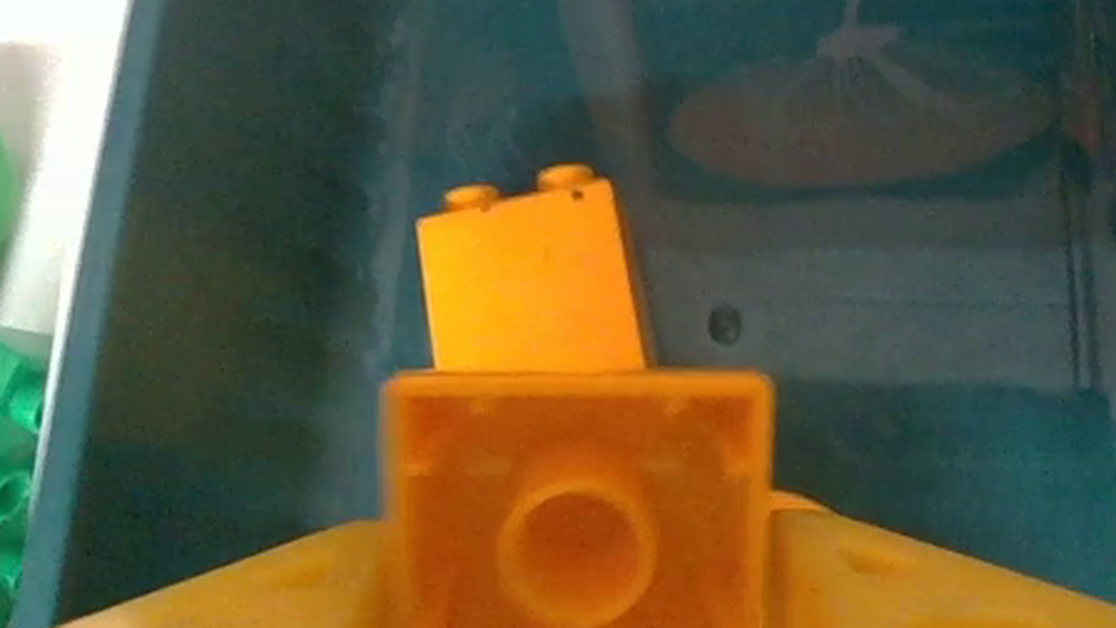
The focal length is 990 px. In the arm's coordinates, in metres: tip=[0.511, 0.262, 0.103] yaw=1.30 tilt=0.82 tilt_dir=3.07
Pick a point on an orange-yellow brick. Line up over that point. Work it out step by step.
Orange-yellow brick: pixel (574, 514)
Going straight down, the gripper lands at: (581, 570)
Offset right in the image ≈ 0.003 m
Offset up in the image ≈ 0.005 m
Image right, in the arm's axes = (cos(yaw), sin(yaw)) = (cos(1.30), sin(1.30)) = (0.267, 0.964)
Image up, in the arm's axes = (-sin(yaw), cos(yaw)) = (-0.964, 0.267)
Move = offset right × image right + offset up × image up = 0.003 × (0.267, 0.964) + 0.005 × (-0.964, 0.267) = (-0.004, 0.004) m
New position = tip + move = (0.511, 0.262) + (-0.004, 0.004) = (0.507, 0.266) m
Length of the move = √((-0.004)² + 0.004²) = 0.006 m
Lined up before the move (within 0.02 m)? 0.006 < 0.02, so yes
